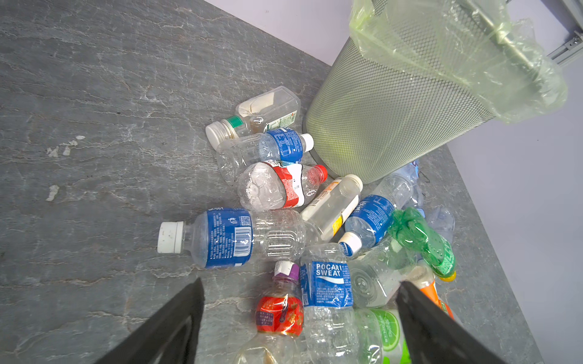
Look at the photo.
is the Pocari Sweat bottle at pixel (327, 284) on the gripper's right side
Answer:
Yep
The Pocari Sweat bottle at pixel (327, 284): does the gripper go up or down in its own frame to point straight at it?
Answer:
down
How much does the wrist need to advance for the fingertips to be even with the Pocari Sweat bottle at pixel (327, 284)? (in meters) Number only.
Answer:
0.110
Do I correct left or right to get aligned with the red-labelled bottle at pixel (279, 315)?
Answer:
left
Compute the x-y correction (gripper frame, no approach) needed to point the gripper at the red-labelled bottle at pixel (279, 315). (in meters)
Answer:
0.016 to the left, then 0.138 down
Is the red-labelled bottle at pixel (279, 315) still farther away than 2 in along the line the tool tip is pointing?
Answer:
Yep
